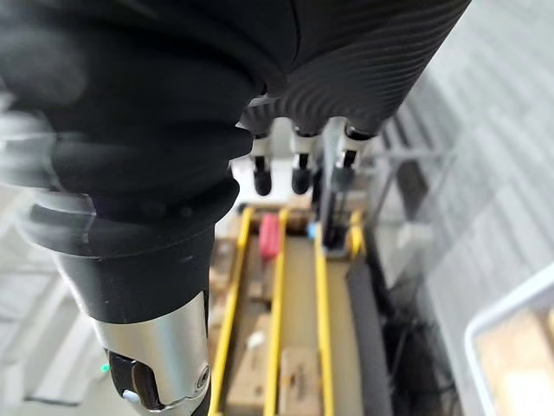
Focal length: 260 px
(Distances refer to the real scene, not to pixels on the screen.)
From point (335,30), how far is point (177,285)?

~7.5cm

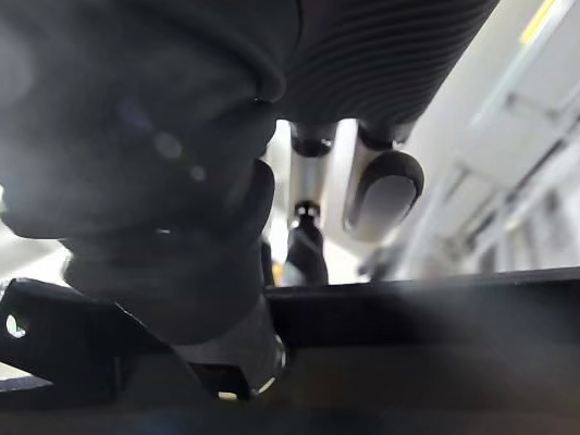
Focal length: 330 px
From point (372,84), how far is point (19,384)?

~16.4cm

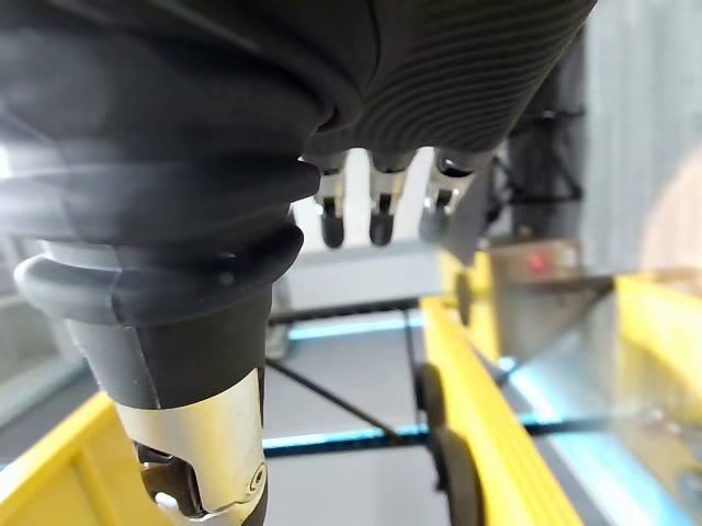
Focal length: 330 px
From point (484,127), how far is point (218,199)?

~8.0cm

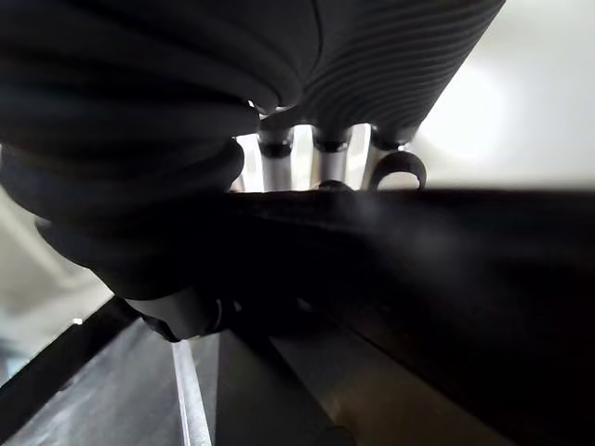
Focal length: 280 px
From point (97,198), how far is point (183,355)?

~5.5cm

